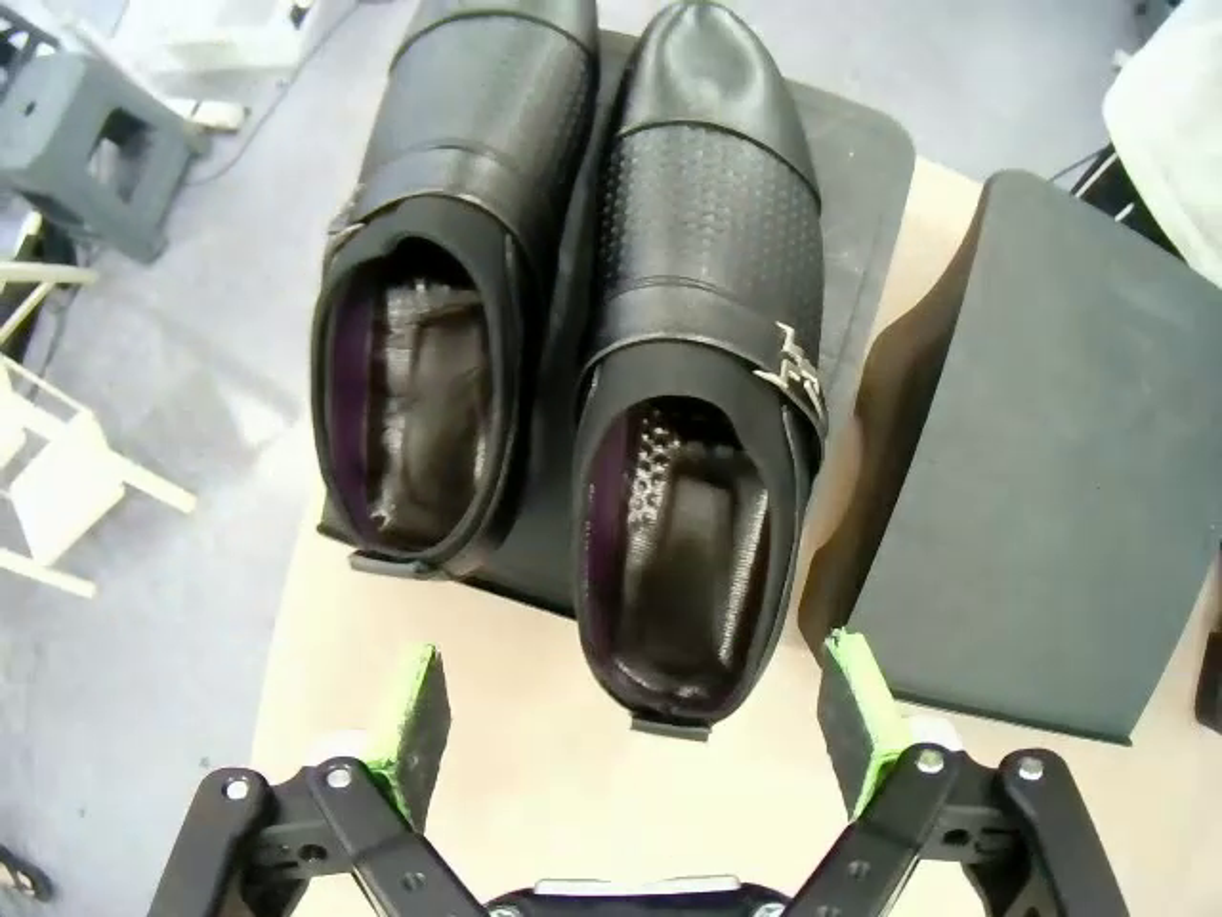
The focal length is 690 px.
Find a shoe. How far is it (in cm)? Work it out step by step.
Pixel: (701, 430)
Opposite edges: (589, 355), (815, 375)
Size in pixels = √((815 - 589)² + (375 - 355)²) = 227 px
Actual size ≈ 6.9 cm
Distance from the camera = focal length · actual size / size in pixels = 690 · 6.9 / 227 = 21.0 cm
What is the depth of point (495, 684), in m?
0.36
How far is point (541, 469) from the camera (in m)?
0.28
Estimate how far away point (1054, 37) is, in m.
1.20
